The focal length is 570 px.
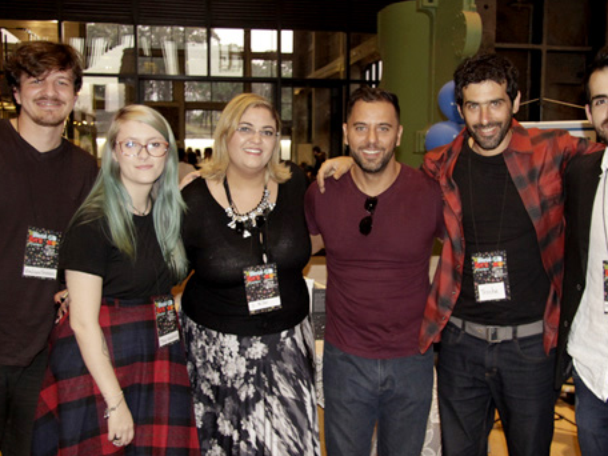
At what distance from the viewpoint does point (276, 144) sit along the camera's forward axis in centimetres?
221

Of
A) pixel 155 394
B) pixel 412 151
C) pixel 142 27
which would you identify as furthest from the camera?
pixel 142 27

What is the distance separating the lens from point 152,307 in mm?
1890

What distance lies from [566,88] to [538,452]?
516 centimetres

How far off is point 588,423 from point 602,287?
467mm

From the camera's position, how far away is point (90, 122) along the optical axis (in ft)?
26.0

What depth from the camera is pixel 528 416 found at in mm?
2017

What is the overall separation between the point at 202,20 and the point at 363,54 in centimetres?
235

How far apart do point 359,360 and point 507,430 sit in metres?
0.62

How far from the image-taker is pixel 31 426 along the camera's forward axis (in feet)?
6.91

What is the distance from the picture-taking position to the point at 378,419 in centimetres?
214

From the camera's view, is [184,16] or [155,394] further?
[184,16]

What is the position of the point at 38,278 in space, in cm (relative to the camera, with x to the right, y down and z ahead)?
(-94, 18, 204)

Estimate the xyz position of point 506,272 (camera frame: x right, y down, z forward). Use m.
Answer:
(0.72, 0.16, 1.99)

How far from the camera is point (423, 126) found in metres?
4.60

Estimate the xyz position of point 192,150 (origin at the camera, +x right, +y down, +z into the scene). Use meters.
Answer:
(-1.61, -1.13, 8.25)

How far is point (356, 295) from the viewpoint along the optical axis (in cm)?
205

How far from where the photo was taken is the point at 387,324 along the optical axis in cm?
203

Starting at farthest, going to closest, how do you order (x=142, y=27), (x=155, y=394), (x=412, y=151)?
(x=142, y=27) → (x=412, y=151) → (x=155, y=394)

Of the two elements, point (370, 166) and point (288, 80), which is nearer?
point (370, 166)

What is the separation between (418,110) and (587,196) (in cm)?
288

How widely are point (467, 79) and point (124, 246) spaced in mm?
1337
